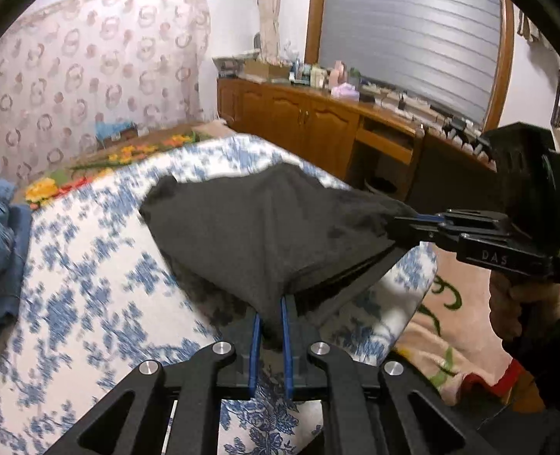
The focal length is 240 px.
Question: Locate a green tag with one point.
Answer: no green tag in this image

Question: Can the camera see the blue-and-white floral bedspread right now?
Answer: yes

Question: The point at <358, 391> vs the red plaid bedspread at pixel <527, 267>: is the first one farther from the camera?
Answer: no red plaid bedspread visible

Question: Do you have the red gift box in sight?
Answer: no

